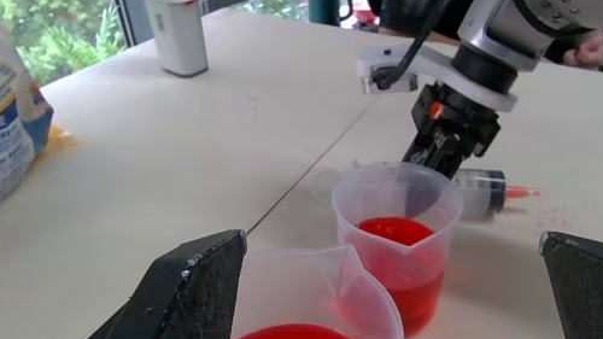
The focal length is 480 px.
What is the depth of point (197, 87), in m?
0.602
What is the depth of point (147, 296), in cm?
6.9
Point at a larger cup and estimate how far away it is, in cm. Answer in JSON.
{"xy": [378, 191], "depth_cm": 32.1}
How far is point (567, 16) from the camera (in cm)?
27.7
